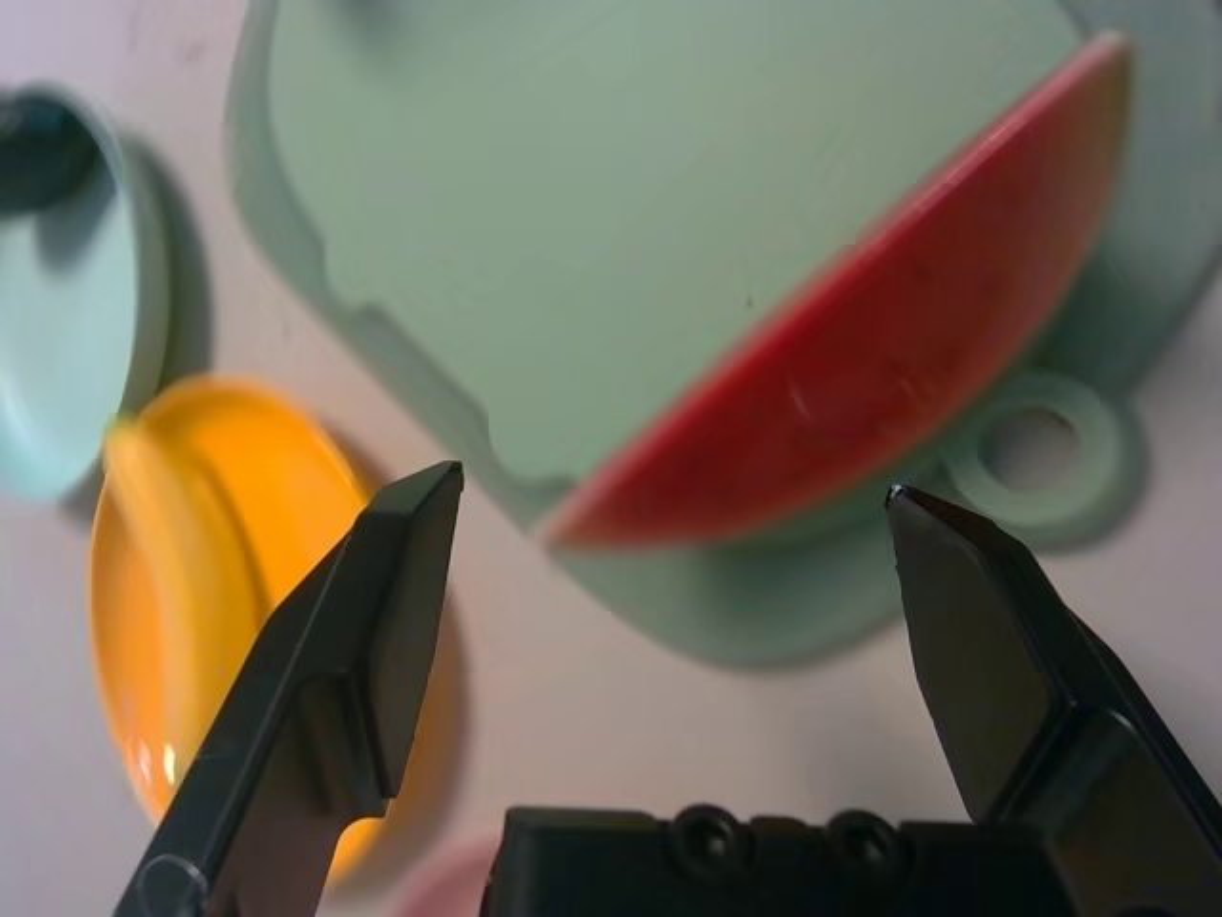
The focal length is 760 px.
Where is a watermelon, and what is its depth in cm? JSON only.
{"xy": [860, 383], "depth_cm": 13.8}
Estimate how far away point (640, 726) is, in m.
0.230
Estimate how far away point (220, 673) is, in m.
0.300
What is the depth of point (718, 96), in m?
0.212
